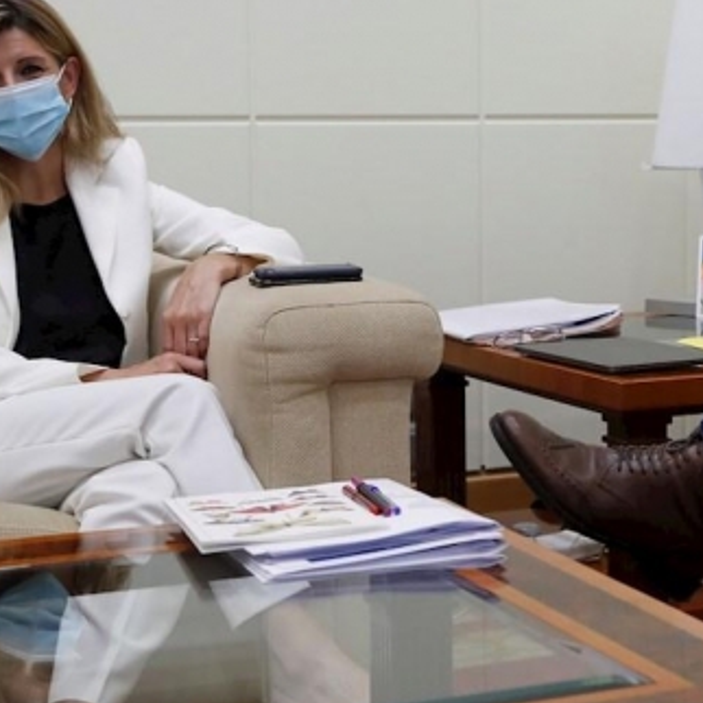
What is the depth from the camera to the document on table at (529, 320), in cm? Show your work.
Edge pixels: (442, 329), (620, 309)
Real size parallel to the image plane ≈ 36.0 cm
Size in pixels = √((620 - 442)² + (329 - 309)²) = 179 px
Focal length ≈ 2020 px
Depth = focal length × real size / size in pixels = 2020 × 36.0 / 179 = 406.3 cm
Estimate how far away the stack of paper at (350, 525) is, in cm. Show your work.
Edge pixels: (188, 540), (491, 518)
Real size parallel to the image plane ≈ 34.8 cm
Size in pixels = √((491 - 188)² + (540 - 518)²) = 304 px
Depth = focal length × real size / size in pixels = 2020 × 34.8 / 304 = 231.2 cm
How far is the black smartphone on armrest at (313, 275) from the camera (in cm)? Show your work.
Edge pixels: (248, 278), (363, 271)
Real size parallel to the image plane ≈ 19.7 cm
Size in pixels = √((363 - 248)² + (278 - 271)²) = 115 px
Depth = focal length × real size / size in pixels = 2020 × 19.7 / 115 = 346.0 cm
